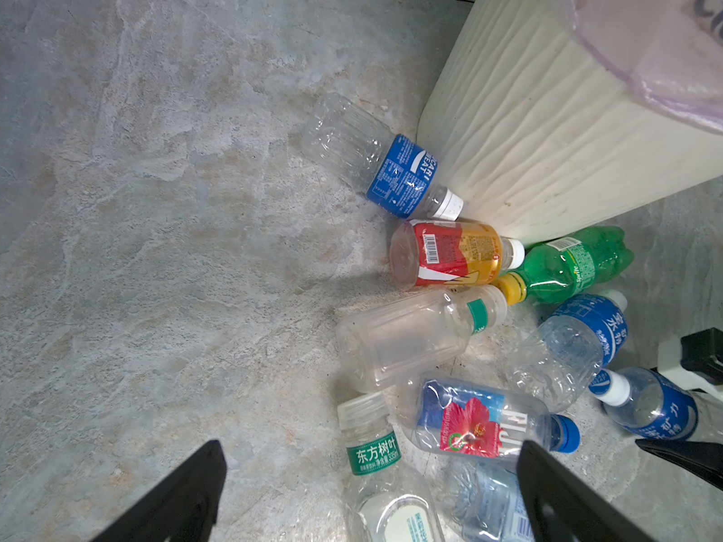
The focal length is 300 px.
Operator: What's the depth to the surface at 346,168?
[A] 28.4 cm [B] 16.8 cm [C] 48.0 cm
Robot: A
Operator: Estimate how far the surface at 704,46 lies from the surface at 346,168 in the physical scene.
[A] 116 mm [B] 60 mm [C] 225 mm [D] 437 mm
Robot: C
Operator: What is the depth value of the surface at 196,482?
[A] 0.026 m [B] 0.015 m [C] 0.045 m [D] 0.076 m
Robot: D
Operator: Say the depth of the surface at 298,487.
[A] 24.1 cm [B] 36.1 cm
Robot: A
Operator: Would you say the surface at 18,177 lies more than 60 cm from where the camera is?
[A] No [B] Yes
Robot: A
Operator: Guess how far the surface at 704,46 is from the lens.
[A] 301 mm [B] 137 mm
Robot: B
